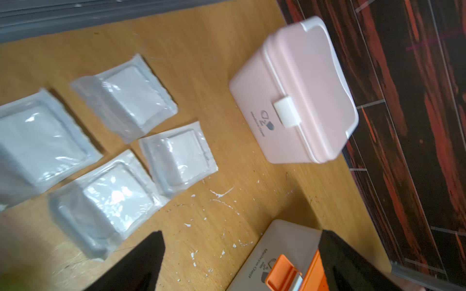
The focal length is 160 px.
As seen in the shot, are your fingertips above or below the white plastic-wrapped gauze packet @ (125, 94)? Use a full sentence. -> In the shot, the fingertips are below the white plastic-wrapped gauze packet @ (125, 94).
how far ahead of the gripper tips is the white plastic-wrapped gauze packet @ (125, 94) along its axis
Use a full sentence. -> Along the tool axis, the white plastic-wrapped gauze packet @ (125, 94) sits beyond the tool tip by 19.2 cm.
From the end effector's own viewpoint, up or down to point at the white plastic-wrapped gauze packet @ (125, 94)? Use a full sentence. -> Pointing the TCP at the white plastic-wrapped gauze packet @ (125, 94) means moving it in the image up.
